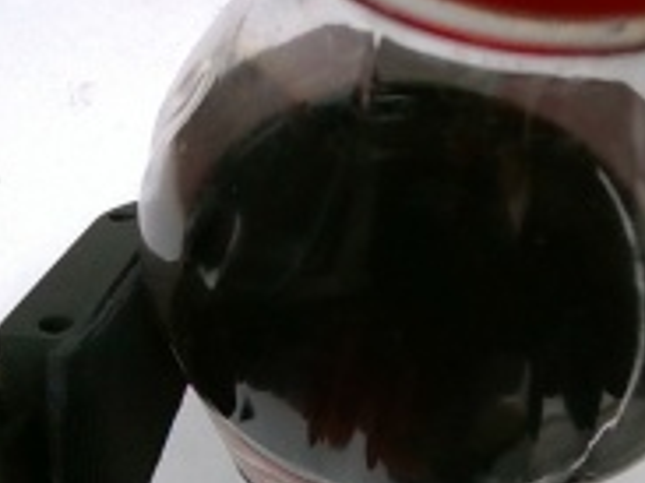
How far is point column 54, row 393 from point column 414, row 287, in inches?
approximately 1.5 in
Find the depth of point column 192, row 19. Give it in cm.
approximately 28.2 cm
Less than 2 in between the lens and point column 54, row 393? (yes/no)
no
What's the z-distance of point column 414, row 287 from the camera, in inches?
approximately 2.4 in
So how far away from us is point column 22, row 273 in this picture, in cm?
approximately 23.6 cm
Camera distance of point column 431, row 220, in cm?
approximately 6.1 cm
